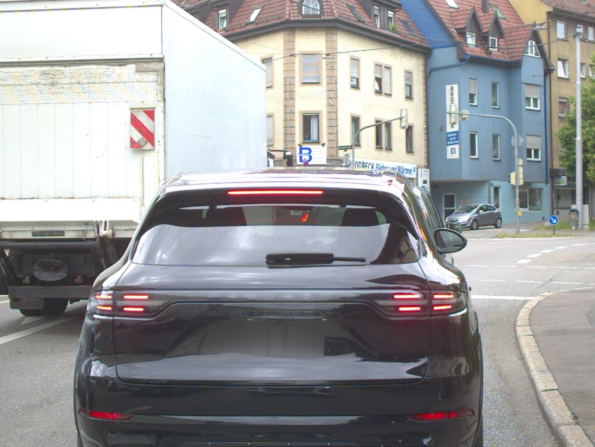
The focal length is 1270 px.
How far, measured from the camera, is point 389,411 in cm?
555

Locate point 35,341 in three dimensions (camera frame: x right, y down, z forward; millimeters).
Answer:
(-2706, 1205, 13162)

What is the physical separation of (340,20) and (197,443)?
6422 centimetres

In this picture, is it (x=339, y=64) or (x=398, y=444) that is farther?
(x=339, y=64)

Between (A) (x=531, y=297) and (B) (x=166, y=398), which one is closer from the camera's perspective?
(B) (x=166, y=398)

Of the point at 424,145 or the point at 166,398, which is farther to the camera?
the point at 424,145

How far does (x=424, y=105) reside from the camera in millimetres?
77139

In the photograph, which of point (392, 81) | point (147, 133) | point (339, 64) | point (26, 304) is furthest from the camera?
point (392, 81)

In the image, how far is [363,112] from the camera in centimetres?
7079

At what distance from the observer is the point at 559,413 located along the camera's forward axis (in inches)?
330

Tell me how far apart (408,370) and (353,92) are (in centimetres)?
6464

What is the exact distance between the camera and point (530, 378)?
10.4 meters

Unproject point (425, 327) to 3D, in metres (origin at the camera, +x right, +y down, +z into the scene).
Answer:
(0.56, 0.45, 5.53)

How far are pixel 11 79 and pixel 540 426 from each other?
24.1ft

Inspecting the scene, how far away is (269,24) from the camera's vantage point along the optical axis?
2788 inches

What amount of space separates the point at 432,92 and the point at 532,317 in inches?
2527

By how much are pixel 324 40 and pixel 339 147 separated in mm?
5838

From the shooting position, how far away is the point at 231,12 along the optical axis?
7415 cm

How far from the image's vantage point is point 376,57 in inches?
2838

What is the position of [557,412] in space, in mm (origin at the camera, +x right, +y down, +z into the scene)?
(1715, 1238, 8409)

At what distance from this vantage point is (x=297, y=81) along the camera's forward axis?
69000 millimetres

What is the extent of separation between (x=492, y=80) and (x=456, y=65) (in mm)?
2754

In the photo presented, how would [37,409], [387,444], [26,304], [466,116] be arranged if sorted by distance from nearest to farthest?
[387,444] < [37,409] < [26,304] < [466,116]
